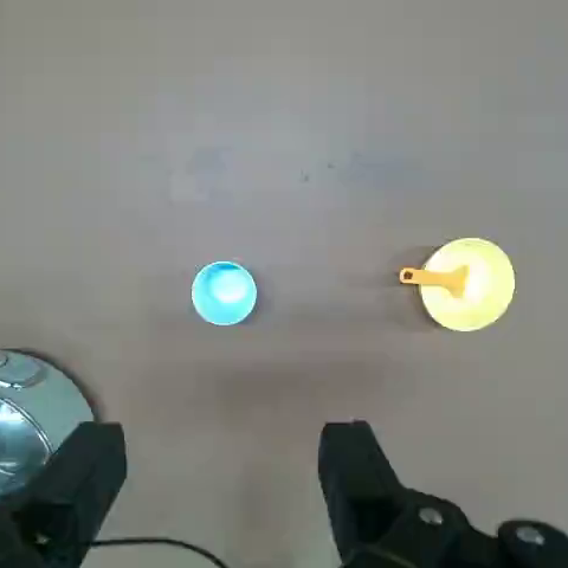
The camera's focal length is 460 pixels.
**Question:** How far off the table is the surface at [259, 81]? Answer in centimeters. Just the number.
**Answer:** 0.0

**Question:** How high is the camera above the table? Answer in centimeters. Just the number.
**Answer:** 61.9

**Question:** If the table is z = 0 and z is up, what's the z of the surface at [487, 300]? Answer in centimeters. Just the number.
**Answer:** 1.8

